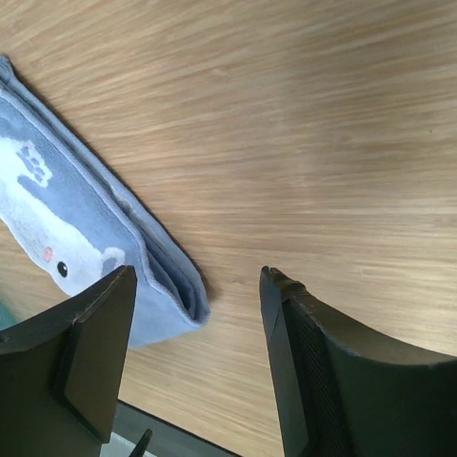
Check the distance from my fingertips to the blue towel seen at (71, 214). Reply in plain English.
That's about 16.0 centimeters.
